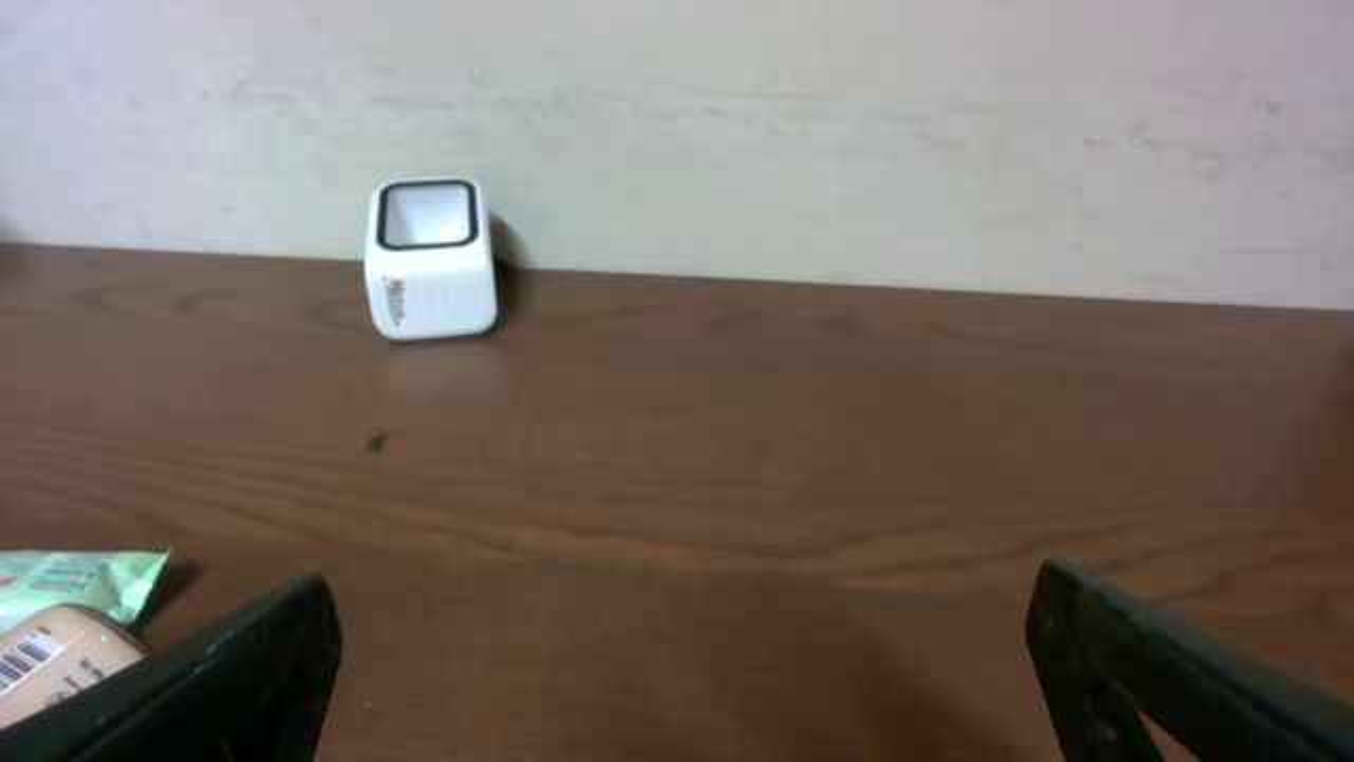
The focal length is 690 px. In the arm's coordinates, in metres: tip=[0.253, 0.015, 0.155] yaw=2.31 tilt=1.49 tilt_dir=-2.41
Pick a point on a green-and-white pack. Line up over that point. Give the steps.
Green-and-white pack: pixel (100, 581)
Going straight down, the gripper lands: below the picture
Gap right in the picture ≈ -0.233 m
Gap up in the picture ≈ 0.134 m
Picture right, in the arm's axes = (cos(yaw), sin(yaw)) = (cos(2.31), sin(2.31)) = (-0.674, 0.739)
Picture up, in the arm's axes = (-sin(yaw), cos(yaw)) = (-0.739, -0.674)
Move = gap right × picture right + gap up × picture up = -0.233 × (-0.674, 0.739) + 0.134 × (-0.739, -0.674) = (0.058, -0.263) m
Goal = tip + move = (0.253, 0.015) + (0.058, -0.263) = (0.311, -0.248) m
Length of the move = √(0.058² + (-0.263)²) = 0.269 m
Already lined up (within 0.02 m)? 0.269 ≥ 0.02, so no
